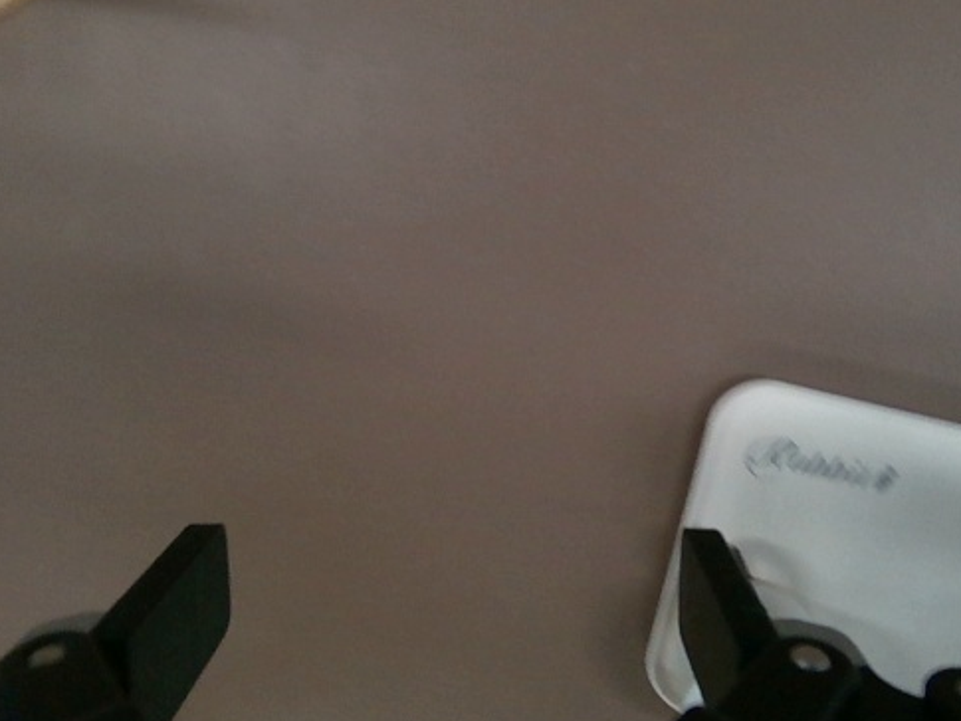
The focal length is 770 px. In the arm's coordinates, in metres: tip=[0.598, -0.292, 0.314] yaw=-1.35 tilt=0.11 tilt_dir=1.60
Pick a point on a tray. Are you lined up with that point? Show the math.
Tray: pixel (912, 569)
Going straight down, the gripper lands at: (543, 342)
Offset right in the image ≈ 0.224 m
Offset up in the image ≈ -0.139 m
Image right, in the arm's axes = (cos(yaw), sin(yaw)) = (cos(-1.35), sin(-1.35)) = (0.219, -0.976)
Image up, in the arm's axes = (-sin(yaw), cos(yaw)) = (0.976, 0.219)
Move = offset right × image right + offset up × image up = 0.224 × (0.219, -0.976) + (-0.139) × (0.976, 0.219) = (-0.087, -0.249) m
Goal = tip + move = (0.598, -0.292) + (-0.087, -0.249) = (0.511, -0.541) m
Distance to move = √((-0.087)² + (-0.249)²) = 0.264 m
Lined up (within 0.02 m)? 0.264 ≥ 0.02, so no
